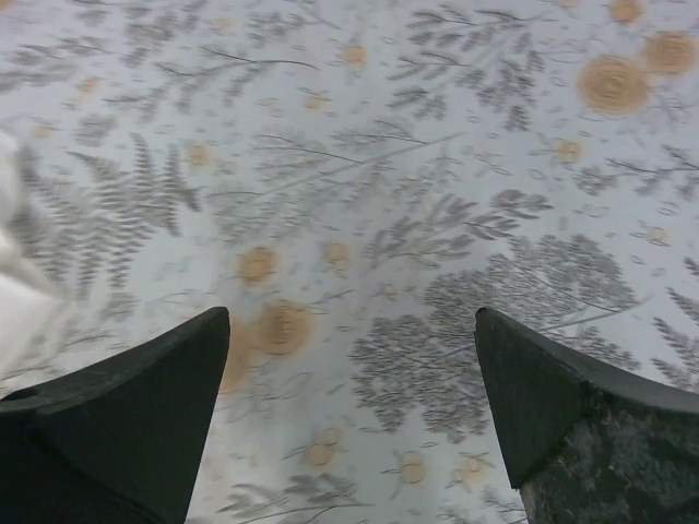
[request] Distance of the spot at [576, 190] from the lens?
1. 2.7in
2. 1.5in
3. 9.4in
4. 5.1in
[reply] 3. 9.4in
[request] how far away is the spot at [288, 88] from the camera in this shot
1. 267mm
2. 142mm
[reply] 1. 267mm
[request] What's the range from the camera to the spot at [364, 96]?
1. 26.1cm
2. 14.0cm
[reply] 1. 26.1cm
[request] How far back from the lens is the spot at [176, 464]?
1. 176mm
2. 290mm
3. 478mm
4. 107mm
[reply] 4. 107mm
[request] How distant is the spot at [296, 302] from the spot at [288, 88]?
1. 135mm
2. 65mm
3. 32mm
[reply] 1. 135mm
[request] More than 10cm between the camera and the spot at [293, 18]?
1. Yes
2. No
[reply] 1. Yes
